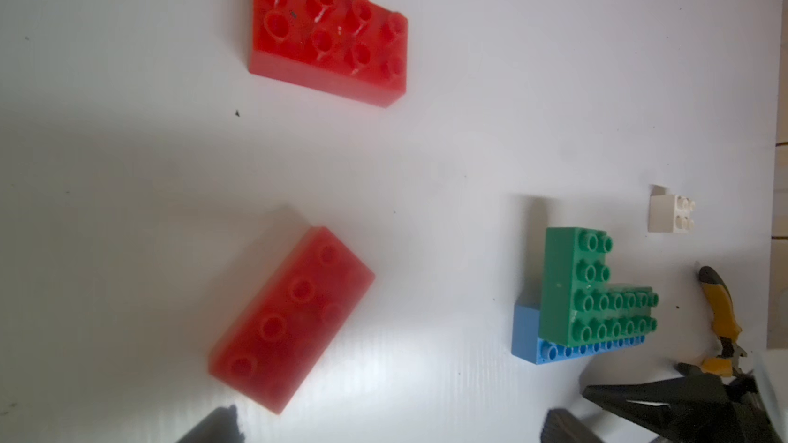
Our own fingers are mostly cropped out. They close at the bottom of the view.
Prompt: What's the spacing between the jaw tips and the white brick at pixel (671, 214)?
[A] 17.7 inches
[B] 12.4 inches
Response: B

